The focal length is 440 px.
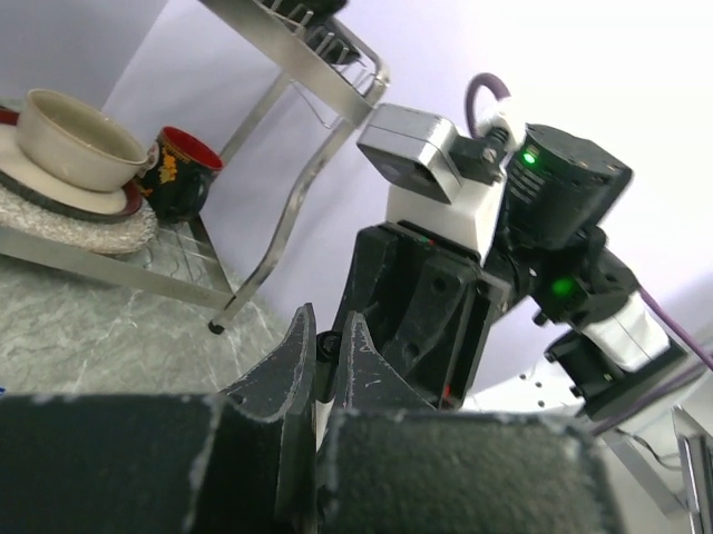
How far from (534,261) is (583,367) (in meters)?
0.247

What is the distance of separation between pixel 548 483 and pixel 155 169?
692 millimetres

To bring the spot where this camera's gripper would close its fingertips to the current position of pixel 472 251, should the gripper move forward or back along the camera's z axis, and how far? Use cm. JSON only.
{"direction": "forward", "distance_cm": 5.5}

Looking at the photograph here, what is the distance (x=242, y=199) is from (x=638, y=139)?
640mm

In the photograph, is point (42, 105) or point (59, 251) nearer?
point (59, 251)

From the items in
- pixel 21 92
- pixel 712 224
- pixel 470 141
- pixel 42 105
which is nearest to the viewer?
pixel 470 141

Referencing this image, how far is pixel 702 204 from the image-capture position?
2.031ft

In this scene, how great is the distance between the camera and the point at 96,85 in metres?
0.781

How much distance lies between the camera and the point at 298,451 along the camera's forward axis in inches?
2.19

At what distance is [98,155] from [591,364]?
60.2 centimetres

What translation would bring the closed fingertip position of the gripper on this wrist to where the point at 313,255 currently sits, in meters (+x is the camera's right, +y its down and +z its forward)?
(-0.068, -0.044, 0.634)

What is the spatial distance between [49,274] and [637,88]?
0.795m

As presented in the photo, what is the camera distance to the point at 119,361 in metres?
0.472

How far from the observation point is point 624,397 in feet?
1.451

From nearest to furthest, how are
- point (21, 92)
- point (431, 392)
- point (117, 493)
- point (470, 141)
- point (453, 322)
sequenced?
point (117, 493) → point (470, 141) → point (453, 322) → point (431, 392) → point (21, 92)

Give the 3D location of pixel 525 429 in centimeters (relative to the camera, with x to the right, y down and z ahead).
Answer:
(1.3, 1.2, 3.2)

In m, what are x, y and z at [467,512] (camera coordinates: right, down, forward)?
(0.007, 0.016, 0.029)

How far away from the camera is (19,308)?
43.3 centimetres

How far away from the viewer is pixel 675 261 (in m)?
0.643

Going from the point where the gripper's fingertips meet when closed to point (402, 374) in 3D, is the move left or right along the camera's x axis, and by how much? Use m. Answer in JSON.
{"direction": "right", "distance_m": 0.028}

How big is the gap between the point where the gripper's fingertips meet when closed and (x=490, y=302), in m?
0.085

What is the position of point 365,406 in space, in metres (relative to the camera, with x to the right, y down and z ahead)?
(0.002, 0.023, 0.074)

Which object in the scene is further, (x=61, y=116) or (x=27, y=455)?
(x=61, y=116)

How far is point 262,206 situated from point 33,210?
0.371 meters

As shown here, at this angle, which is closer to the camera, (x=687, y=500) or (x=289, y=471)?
(x=289, y=471)

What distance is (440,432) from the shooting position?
32mm

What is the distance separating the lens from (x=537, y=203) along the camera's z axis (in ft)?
0.774
